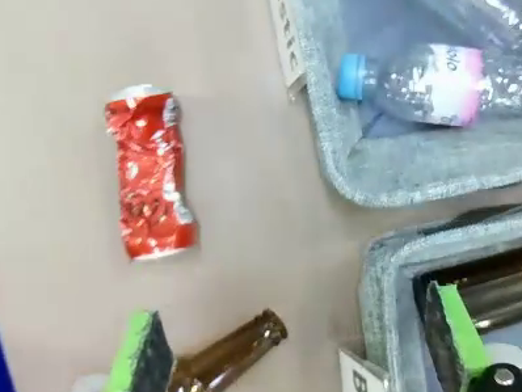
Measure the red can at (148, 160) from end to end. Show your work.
Real size ≈ 12.2 cm
Opposite edges: (137, 85), (162, 255)
Size in the image = √((162 − 137)² + (255 − 85)²) = 172 px
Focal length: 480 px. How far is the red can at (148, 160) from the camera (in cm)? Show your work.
Distance from the camera = focal length × real size ÷ size in the image = 480 × 12.2 ÷ 172 = 34.0 cm
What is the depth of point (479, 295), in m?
0.301
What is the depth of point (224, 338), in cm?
33.5
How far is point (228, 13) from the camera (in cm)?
36.6
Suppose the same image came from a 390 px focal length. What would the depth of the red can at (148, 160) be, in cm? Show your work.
Distance from the camera = focal length × real size ÷ size in the image = 390 × 12.2 ÷ 172 = 27.7 cm
